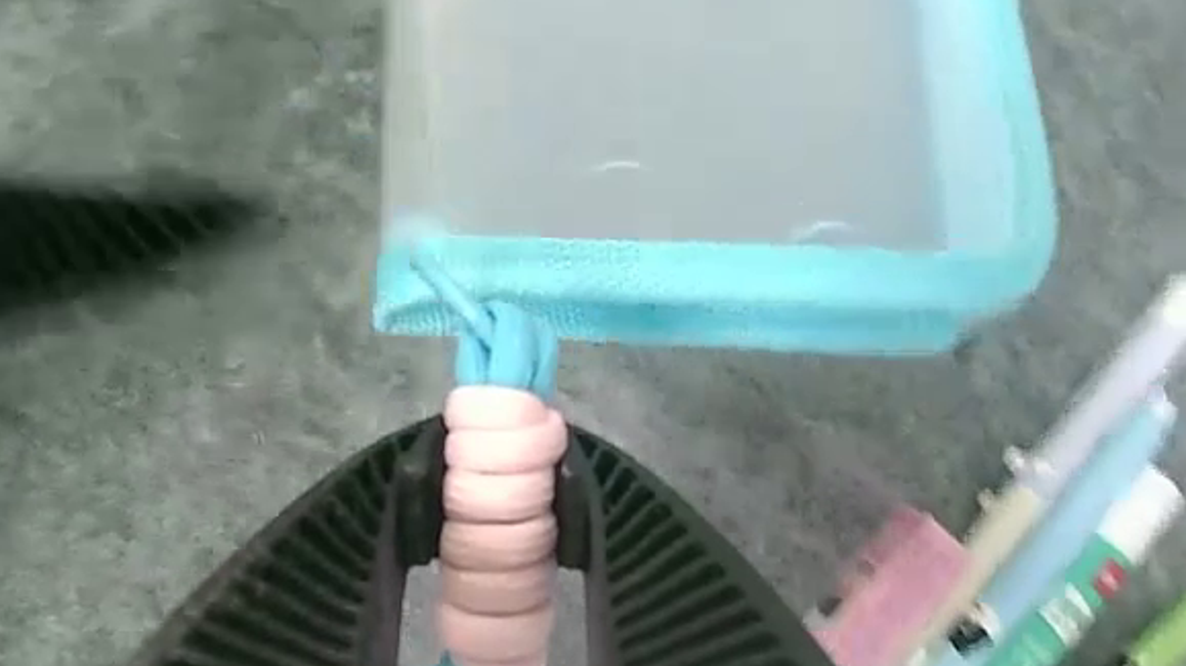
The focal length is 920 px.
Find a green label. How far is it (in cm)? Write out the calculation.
Position in the image: (1039, 642)
Edges: (1039, 610), (1078, 640)
Size in the image = sqrt((1078 - 1039)**2 + (640 - 610)**2) = 49 px
Physical size ~ 1.3 cm
Distance from the camera = focal length * physical size / size in the image = 920 * 1.3 / 49 = 24.4 cm
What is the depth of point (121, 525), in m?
0.223
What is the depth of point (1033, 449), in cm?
24.8
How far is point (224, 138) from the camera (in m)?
0.222
